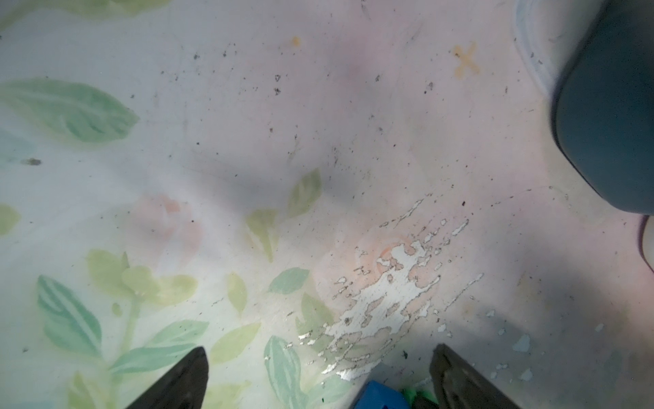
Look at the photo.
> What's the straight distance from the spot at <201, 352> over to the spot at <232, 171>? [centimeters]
8.2cm
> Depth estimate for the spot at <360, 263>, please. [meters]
0.157m
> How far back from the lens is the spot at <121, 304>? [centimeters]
12.6cm
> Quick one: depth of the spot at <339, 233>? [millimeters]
149mm
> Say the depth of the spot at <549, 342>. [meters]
0.219m
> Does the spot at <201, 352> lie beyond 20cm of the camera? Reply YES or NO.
NO
